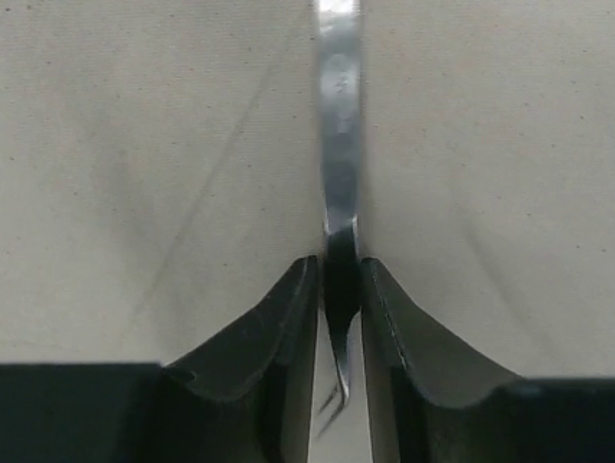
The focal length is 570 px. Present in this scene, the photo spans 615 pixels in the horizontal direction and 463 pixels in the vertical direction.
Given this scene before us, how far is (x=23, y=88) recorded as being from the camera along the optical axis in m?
0.13

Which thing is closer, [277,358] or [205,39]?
[277,358]

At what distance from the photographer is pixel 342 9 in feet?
0.41

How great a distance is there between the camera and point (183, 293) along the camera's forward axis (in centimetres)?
15.2

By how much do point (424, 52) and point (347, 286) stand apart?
0.06 meters

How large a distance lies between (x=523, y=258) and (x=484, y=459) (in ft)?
0.40

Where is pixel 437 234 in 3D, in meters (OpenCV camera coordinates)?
(0.034, 0.001, 0.146)

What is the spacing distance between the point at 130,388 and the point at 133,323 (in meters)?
0.13

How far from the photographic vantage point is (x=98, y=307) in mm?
154

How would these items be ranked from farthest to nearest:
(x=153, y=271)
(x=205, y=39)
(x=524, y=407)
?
(x=153, y=271)
(x=205, y=39)
(x=524, y=407)

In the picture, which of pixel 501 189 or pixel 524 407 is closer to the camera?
pixel 524 407

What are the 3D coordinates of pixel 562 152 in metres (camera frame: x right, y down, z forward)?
(0.065, -0.020, 0.138)

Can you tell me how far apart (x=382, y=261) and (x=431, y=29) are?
60mm

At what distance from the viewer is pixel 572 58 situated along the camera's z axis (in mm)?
130

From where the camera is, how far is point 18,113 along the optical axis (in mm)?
135

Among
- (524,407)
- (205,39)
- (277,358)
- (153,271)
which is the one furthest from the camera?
(153,271)

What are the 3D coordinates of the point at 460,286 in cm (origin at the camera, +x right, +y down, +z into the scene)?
(4.1, 1.5, 15.2)

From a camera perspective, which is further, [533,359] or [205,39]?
[533,359]

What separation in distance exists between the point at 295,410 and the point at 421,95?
83 millimetres

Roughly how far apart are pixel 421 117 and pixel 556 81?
34mm

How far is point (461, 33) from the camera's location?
0.421 feet

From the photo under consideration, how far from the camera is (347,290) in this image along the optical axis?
0.495 ft

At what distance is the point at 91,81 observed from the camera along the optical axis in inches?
5.22
